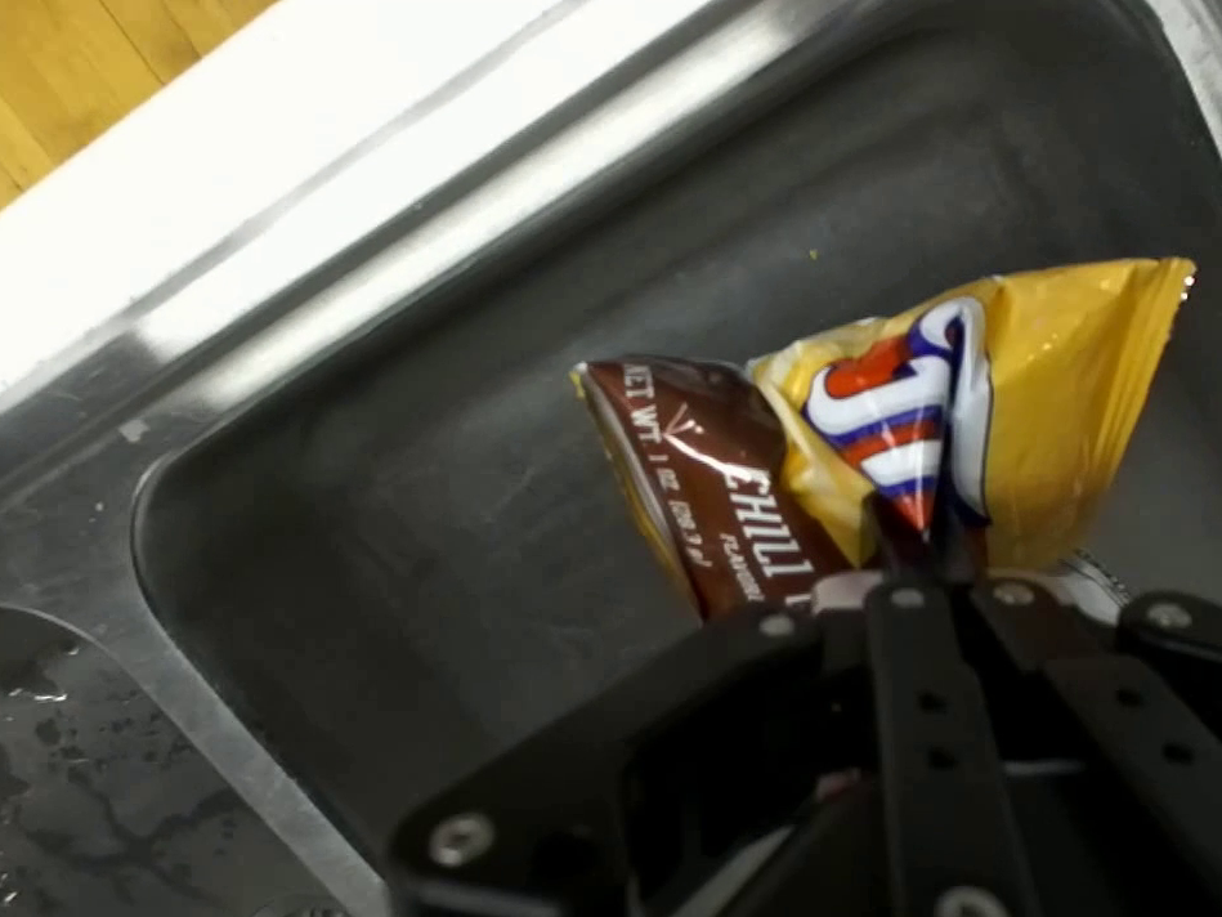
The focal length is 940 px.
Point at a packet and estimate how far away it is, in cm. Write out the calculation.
Pixel: (959, 403)
Edge pixels: (622, 479), (1140, 408)
Size in the image = √((1140 − 622)² + (479 − 408)²) = 523 px
Physical size ≈ 8.9 cm
Depth = focal length × physical size ÷ size in the image = 940 × 8.9 ÷ 523 = 16.0 cm
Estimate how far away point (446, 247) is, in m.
0.27
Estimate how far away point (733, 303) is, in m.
0.39
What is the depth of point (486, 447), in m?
0.42
